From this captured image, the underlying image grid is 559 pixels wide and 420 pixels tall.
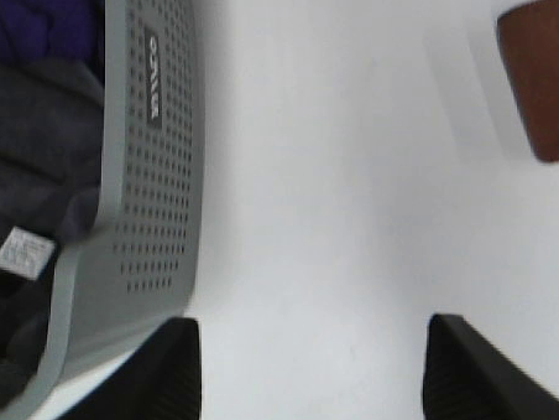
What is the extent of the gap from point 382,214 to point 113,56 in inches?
8.15

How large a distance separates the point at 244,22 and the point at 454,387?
0.385m

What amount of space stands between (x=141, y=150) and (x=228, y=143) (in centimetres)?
12.1

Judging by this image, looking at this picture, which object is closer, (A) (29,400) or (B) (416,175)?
(A) (29,400)

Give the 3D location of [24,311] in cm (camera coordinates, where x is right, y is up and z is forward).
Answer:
(-15.9, -6.3, 39.5)

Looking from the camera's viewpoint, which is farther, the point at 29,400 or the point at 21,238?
the point at 21,238

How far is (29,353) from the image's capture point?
338 mm

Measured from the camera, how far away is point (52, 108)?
0.382 meters

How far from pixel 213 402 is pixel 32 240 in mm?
160

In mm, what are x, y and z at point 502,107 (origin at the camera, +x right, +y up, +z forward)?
(151, 69, 406)

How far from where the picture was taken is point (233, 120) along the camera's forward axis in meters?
0.439

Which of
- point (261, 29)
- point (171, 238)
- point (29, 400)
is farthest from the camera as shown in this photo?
point (261, 29)

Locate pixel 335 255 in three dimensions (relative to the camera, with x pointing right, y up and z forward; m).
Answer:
(0.039, -0.032, 0.419)

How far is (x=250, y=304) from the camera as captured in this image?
1.399 ft

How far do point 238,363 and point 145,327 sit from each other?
0.100 meters

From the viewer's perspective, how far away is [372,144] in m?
0.420

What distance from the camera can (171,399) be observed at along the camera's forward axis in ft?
0.324

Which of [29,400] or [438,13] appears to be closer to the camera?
[29,400]

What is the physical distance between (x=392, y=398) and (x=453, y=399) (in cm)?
32.0

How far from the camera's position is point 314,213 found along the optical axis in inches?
16.68

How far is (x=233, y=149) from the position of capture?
1.435 feet

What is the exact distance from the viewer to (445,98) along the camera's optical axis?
0.413 meters

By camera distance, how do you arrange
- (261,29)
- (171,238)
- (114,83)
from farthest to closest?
(261,29) → (171,238) → (114,83)
